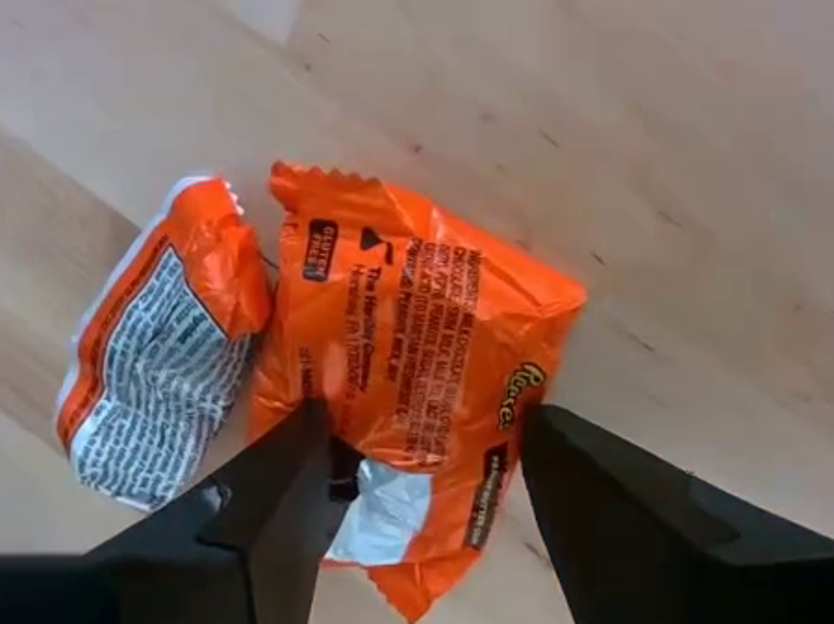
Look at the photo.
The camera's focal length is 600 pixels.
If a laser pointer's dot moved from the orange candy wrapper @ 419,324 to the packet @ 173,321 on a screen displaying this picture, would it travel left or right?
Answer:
left
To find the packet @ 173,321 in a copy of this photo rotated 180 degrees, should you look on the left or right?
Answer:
right
